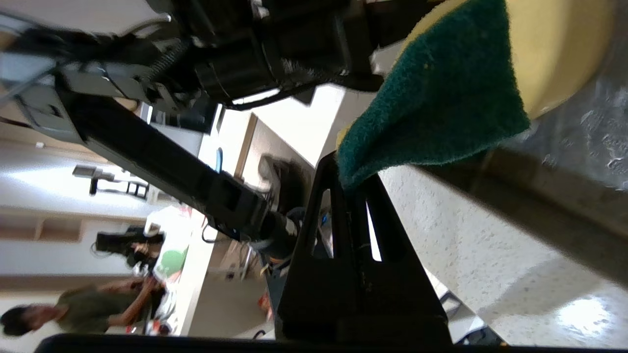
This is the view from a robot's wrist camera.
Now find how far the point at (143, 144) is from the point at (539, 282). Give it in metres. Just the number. 0.475
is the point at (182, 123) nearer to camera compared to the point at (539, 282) no
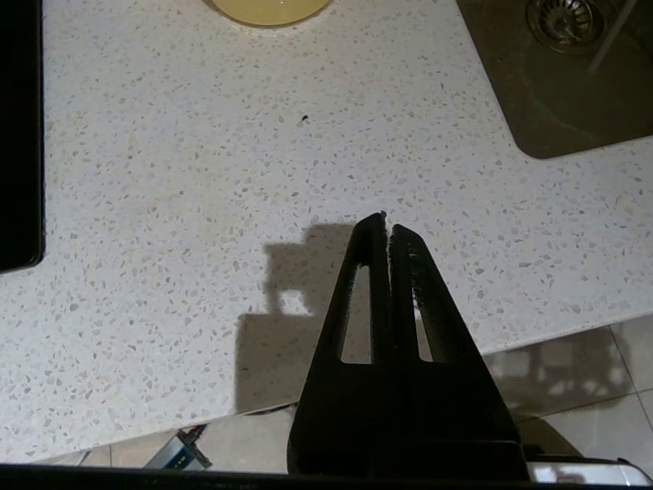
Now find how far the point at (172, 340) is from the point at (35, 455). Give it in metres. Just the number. 0.089
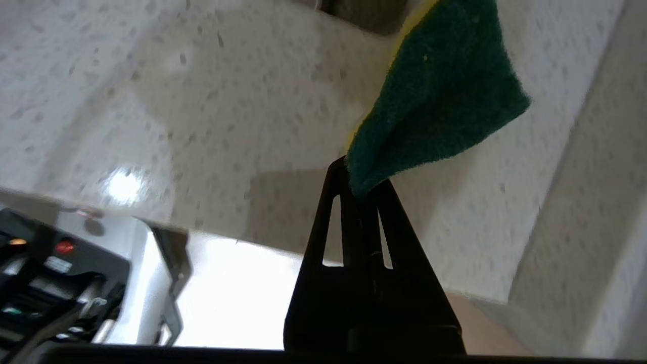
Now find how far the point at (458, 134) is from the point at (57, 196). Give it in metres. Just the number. 0.144
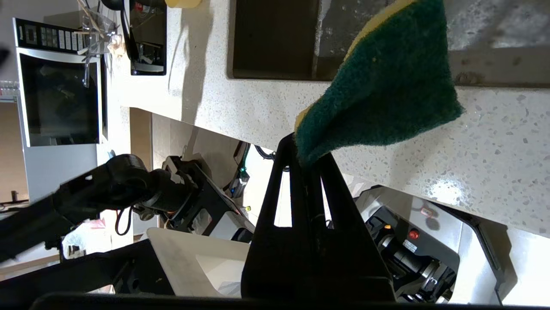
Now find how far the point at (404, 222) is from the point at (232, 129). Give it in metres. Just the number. 0.676
